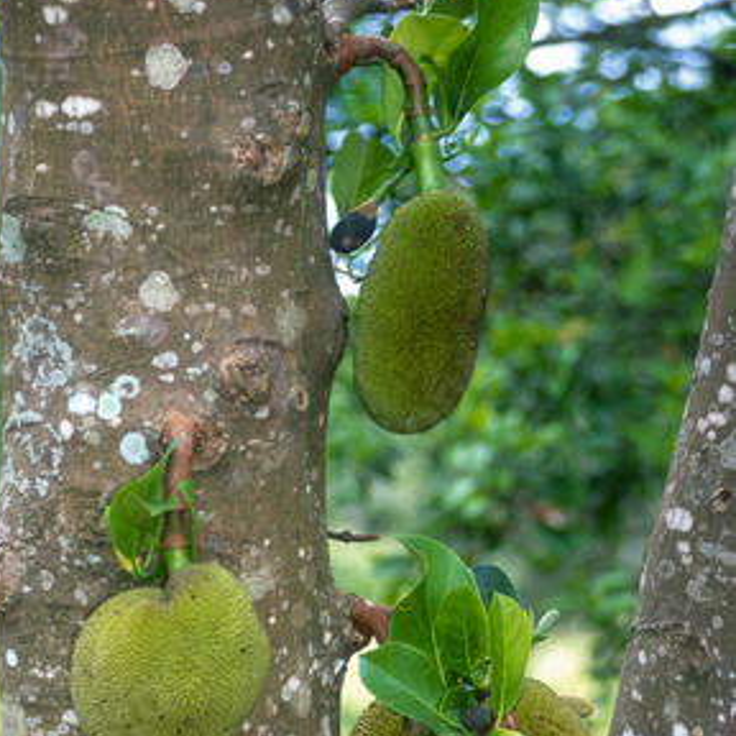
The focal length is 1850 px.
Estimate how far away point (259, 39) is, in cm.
146.3
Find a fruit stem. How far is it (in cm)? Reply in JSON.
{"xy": [415, 100], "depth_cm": 166.0}
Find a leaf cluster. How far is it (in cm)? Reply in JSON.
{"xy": [443, 70], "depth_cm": 168.8}
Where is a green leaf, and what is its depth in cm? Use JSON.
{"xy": [494, 34], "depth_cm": 164.8}
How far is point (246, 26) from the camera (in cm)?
145.7
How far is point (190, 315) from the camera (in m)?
1.473
